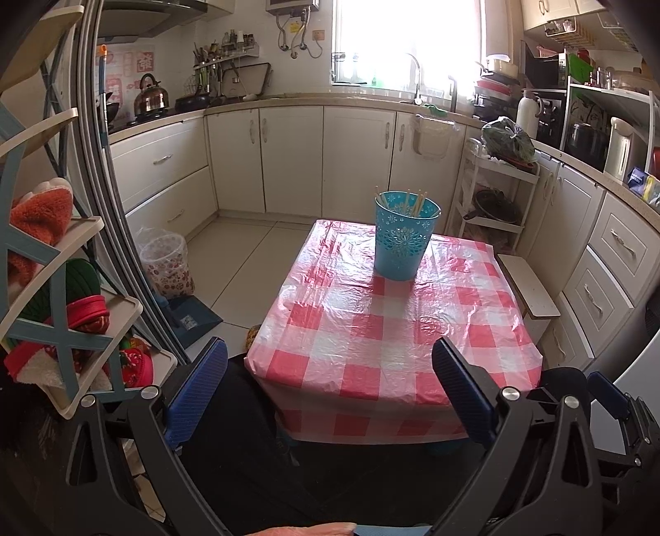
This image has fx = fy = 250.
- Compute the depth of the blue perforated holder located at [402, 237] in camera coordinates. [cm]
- 46 cm.
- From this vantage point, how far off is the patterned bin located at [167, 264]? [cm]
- 89 cm.
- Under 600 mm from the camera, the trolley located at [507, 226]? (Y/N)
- N.
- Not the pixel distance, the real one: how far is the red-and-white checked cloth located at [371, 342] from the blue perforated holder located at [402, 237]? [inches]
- 8 in.
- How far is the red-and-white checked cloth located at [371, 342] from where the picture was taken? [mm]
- 401 mm.
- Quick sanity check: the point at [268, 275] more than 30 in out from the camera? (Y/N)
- Y.
